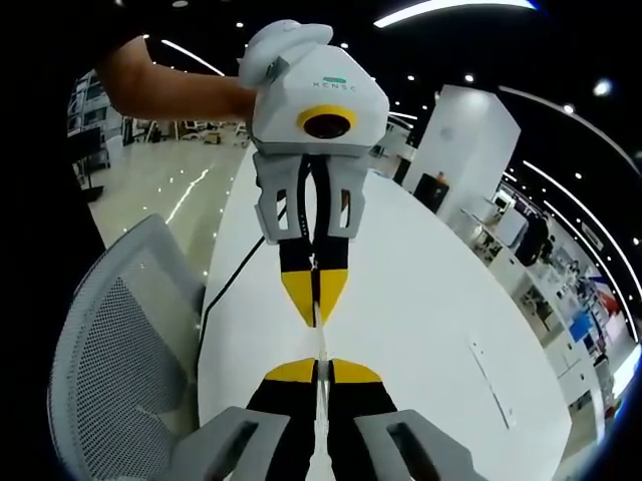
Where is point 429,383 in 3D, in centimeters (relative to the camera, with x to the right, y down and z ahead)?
(20.3, 23.3, 31.0)

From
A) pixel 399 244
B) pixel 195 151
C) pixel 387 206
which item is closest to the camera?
pixel 399 244

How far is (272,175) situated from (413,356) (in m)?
0.390

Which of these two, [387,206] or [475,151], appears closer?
[387,206]

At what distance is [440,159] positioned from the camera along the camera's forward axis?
7.621 ft

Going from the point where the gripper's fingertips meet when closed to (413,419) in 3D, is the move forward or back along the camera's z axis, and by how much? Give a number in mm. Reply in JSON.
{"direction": "back", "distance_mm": 76}

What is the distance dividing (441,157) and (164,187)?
3.819 m

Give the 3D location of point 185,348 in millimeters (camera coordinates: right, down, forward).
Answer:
(-205, 135, 252)

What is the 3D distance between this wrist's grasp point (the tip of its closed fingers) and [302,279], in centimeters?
6.5

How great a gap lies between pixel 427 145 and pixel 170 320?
132.97 inches

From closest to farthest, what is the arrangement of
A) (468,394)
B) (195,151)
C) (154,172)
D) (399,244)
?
(468,394) < (399,244) < (154,172) < (195,151)

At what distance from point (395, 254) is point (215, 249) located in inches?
20.12

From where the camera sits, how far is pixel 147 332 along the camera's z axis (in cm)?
19.6

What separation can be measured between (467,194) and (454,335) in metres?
2.608

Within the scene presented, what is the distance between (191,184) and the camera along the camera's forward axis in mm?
2465

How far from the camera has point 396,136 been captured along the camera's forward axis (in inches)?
188.97

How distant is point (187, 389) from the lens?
0.214 meters

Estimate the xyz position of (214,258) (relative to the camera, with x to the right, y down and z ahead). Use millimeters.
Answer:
(-221, -1, 400)

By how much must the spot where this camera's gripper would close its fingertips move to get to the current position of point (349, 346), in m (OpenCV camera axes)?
(0.037, 0.094, 0.212)

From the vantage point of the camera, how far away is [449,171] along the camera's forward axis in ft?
7.229

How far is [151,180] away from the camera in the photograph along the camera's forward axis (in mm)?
2268

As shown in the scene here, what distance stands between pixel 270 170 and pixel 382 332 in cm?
35.2

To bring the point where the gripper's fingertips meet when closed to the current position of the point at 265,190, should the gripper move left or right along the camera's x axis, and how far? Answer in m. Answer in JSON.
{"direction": "left", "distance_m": 0.054}

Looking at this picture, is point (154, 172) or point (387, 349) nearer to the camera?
point (387, 349)

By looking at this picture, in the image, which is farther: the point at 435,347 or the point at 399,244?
the point at 399,244

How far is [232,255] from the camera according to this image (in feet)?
1.394

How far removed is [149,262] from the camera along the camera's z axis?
0.756 ft
